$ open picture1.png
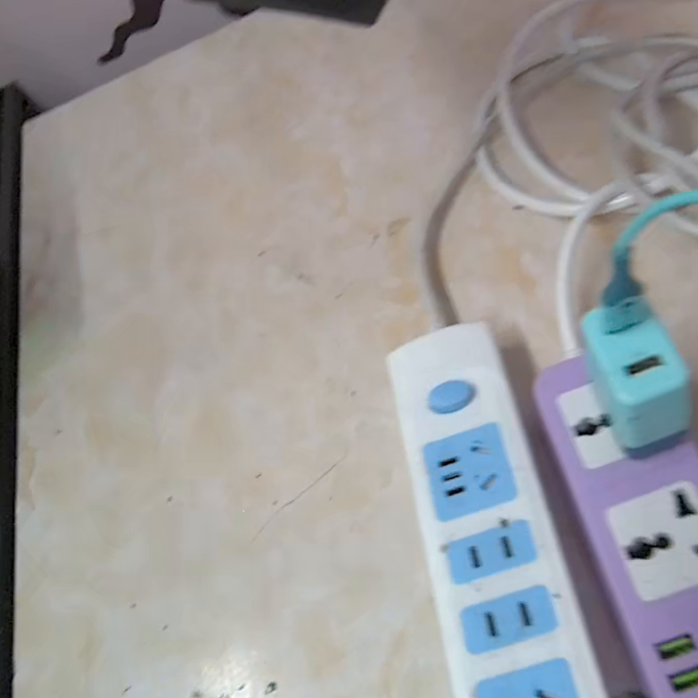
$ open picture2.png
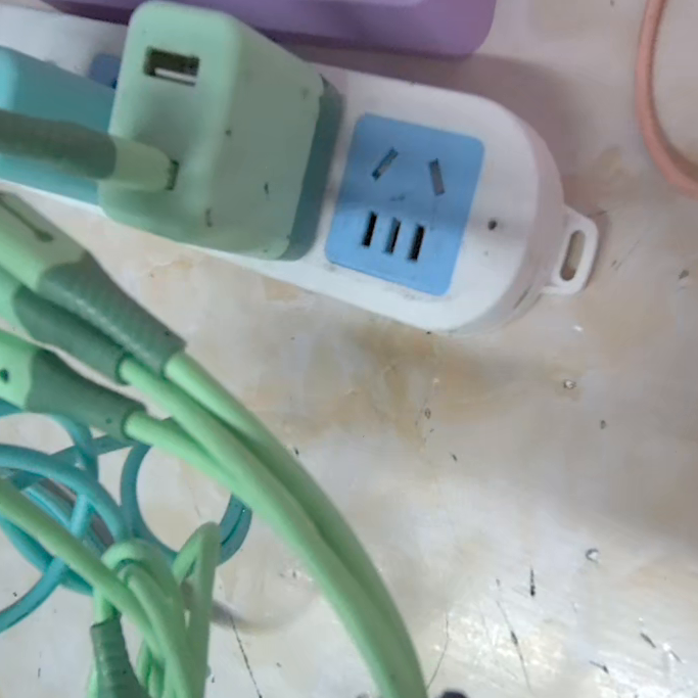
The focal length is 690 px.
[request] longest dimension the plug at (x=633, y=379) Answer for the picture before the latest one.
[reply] Somewhere around 5.3cm.
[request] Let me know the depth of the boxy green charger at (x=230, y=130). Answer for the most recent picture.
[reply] Somewhere near 13.0cm.
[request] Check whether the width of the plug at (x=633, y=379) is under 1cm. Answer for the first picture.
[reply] no
